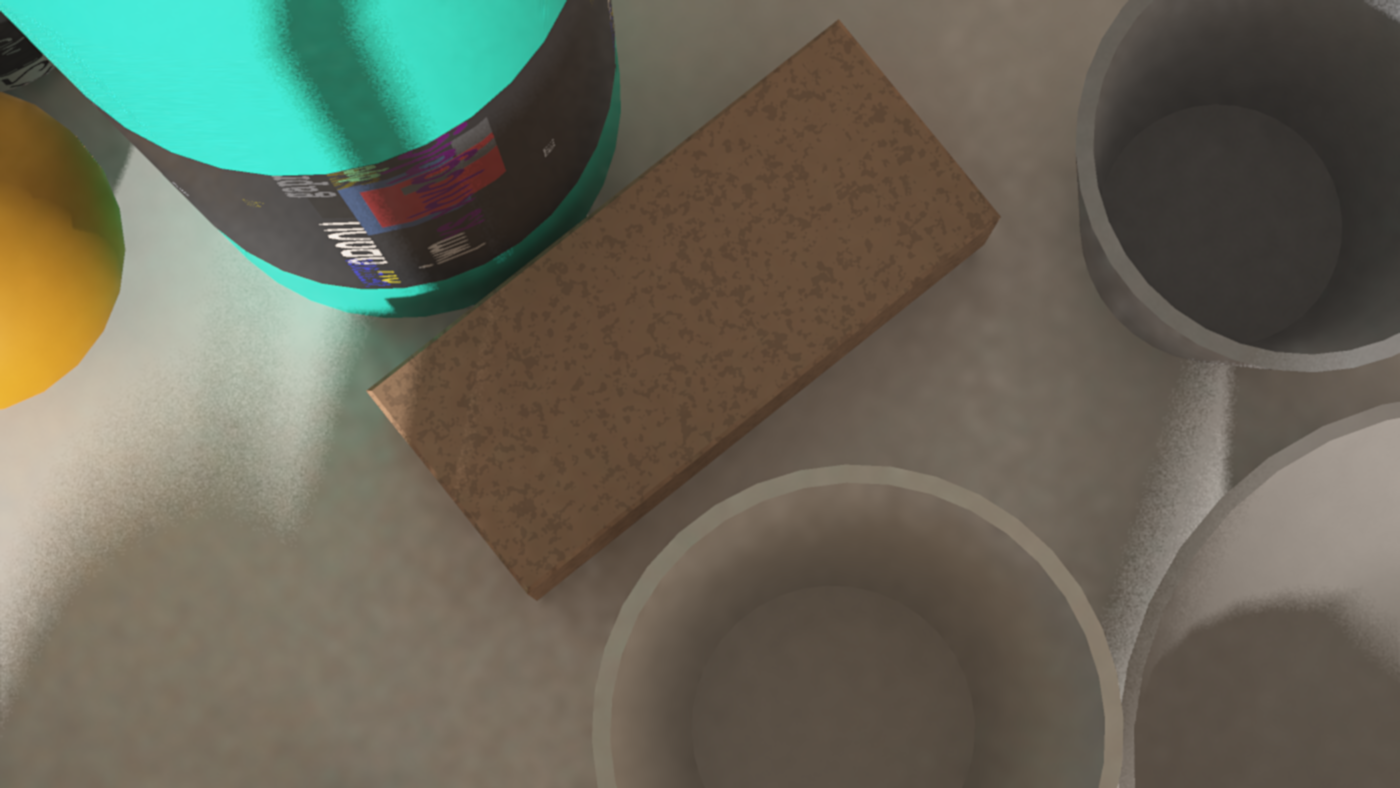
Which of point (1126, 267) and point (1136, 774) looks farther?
point (1136, 774)

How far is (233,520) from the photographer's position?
1.901 ft

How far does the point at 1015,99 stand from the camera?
0.588 meters

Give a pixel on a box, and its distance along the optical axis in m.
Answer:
(686, 310), 0.549 m

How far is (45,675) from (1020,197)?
8.41 inches

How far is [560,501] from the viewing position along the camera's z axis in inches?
21.46

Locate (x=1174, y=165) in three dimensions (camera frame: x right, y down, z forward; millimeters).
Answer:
(94, -45, 583)

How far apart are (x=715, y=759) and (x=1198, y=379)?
0.121 metres

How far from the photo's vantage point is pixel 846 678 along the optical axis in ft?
1.876

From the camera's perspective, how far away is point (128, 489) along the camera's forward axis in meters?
0.580

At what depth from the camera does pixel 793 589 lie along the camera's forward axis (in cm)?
57.2

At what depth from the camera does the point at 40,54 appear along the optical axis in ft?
1.877

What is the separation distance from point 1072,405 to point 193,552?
0.575ft

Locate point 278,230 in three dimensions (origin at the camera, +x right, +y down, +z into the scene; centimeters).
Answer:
(-6.9, -2.7, 48.4)

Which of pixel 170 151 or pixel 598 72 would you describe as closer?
pixel 170 151

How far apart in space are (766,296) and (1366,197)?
119mm

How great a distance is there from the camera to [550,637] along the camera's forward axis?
0.577m

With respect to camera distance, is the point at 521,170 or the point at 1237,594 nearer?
the point at 521,170
